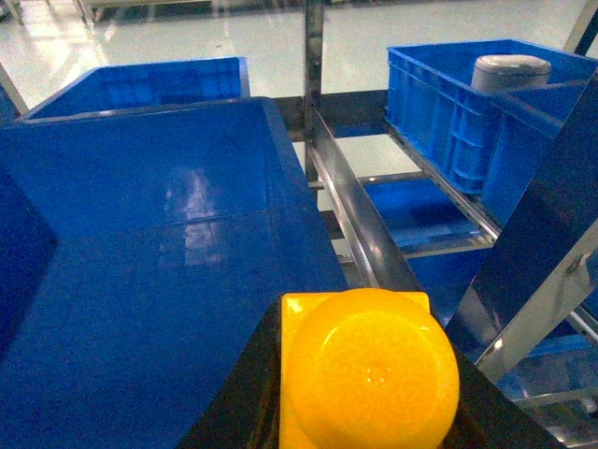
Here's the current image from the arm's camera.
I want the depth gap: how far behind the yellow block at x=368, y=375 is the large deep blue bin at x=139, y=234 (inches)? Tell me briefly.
Approximately 18.2 in.

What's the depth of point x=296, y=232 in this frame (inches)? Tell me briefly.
About 11.4 in.

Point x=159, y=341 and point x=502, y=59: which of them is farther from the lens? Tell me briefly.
Probably point x=502, y=59.

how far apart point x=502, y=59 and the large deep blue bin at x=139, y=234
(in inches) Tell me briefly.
About 30.2 in.

